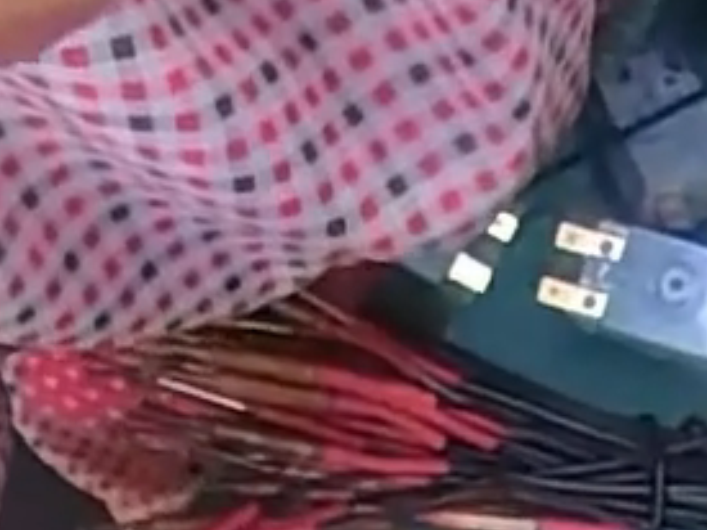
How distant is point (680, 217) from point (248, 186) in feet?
0.51

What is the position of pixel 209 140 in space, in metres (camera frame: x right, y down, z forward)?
(-0.026, -0.022, 0.278)

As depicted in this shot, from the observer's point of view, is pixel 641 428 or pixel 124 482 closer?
pixel 641 428

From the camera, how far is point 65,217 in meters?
0.31

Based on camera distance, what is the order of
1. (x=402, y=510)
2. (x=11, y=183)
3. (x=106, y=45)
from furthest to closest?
(x=402, y=510), (x=11, y=183), (x=106, y=45)

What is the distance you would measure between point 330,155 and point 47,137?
53 millimetres

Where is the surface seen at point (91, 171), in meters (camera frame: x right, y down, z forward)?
(-0.051, -0.018, 0.307)

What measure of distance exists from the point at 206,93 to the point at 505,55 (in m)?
0.06

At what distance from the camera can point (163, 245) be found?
0.33m

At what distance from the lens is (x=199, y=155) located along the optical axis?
11.02 inches

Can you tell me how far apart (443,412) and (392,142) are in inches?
3.66

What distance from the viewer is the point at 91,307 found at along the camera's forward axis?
1.032ft

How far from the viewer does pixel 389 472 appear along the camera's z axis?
395 mm

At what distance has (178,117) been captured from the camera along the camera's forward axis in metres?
0.27

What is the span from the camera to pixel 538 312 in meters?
0.41

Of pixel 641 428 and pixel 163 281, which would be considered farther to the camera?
pixel 641 428

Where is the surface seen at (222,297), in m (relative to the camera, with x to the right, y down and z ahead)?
(-0.029, 0.007, 0.346)

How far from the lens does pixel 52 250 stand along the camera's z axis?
0.30 metres

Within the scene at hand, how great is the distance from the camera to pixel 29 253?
0.30 metres

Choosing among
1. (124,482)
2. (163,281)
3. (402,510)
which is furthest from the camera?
(124,482)

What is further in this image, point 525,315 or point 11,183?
point 525,315

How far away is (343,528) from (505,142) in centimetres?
13.5

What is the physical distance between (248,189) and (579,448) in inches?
5.69
